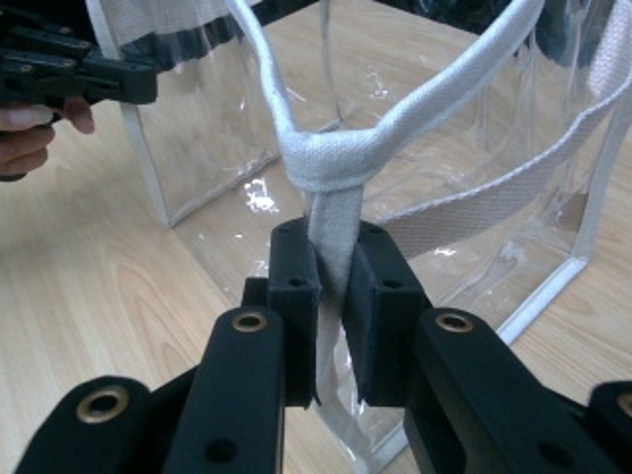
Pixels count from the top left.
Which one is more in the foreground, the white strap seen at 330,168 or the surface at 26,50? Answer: white strap seen at 330,168
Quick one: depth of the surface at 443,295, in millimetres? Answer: 292
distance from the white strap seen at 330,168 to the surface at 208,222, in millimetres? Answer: 290
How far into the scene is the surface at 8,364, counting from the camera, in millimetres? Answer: 283
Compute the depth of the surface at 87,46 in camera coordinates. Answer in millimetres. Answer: 247
